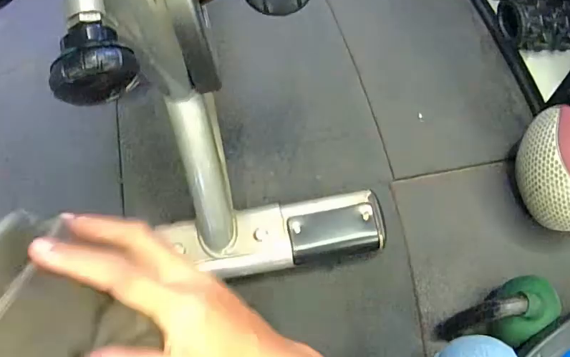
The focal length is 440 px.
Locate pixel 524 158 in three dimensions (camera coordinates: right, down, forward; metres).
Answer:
(0.426, -0.047, 0.694)

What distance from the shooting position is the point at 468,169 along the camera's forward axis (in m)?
0.830

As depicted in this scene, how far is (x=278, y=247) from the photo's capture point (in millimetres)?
671

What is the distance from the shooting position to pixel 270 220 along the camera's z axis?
683 mm

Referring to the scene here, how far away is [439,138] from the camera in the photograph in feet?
2.784

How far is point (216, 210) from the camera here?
0.649 metres

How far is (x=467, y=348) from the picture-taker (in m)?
0.413

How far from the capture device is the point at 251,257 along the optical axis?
2.161 ft

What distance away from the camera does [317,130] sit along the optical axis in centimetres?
84.0

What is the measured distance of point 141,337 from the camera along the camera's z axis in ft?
0.727
